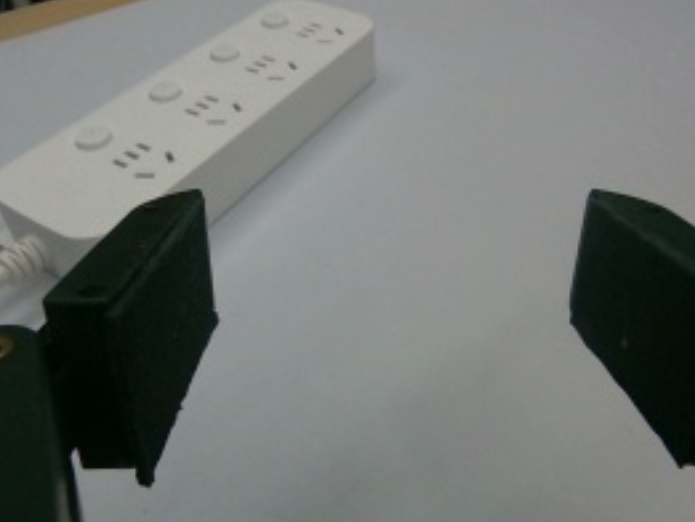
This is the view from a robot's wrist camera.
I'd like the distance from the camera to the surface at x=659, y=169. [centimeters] 26.8cm
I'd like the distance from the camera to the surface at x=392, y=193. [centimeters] 26.1cm
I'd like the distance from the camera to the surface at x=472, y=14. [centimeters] 38.6cm
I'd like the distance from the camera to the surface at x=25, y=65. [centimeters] 34.9cm
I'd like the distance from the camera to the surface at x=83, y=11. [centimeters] 44.3cm
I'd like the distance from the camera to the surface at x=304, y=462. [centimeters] 17.5cm
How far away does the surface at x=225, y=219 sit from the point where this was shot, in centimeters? 25.1cm
